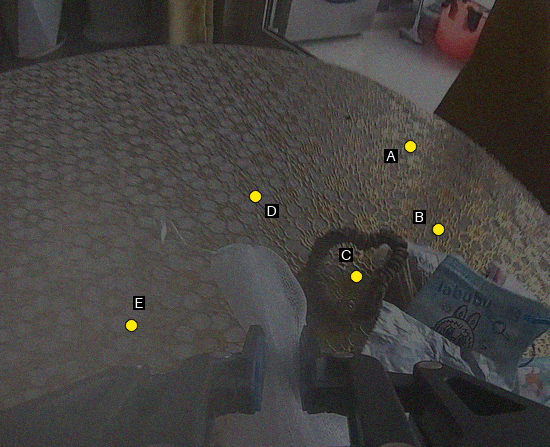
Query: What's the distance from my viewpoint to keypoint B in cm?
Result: 32.4
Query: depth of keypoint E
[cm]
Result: 23.3
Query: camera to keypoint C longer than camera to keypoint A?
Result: No.
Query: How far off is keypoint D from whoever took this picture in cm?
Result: 31.8
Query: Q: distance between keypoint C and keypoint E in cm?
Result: 15.7
